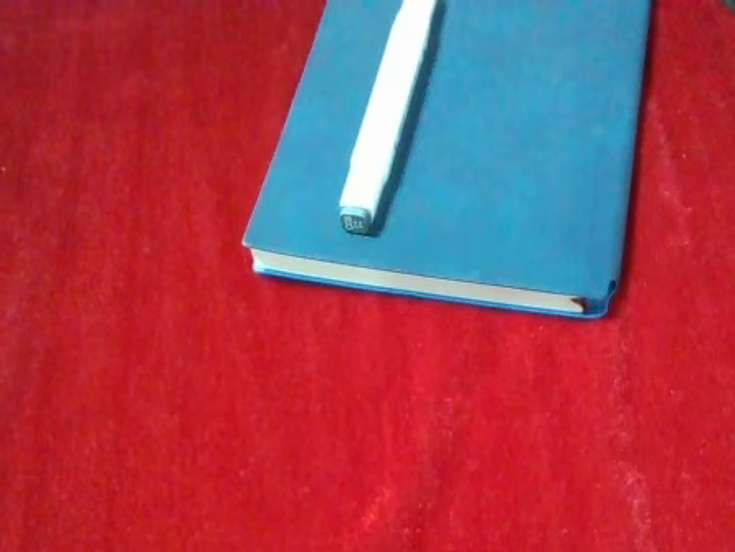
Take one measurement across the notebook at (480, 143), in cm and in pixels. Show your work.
Physical size ≈ 15.6 cm
Edge pixels: (286, 121), (631, 160)
Size in pixels = √((631 - 286)² + (160 - 121)²) = 347 px
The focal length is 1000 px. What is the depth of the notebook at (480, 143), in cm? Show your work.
Distance = focal length · physical size / size in pixels = 1000 · 15.6 / 347 = 45.0 cm
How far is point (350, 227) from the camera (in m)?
0.42
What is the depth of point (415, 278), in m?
0.42
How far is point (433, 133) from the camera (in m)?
0.45
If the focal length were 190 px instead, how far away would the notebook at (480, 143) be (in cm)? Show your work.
Distance = focal length · physical size / size in pixels = 190 · 15.6 / 347 = 8.5 cm
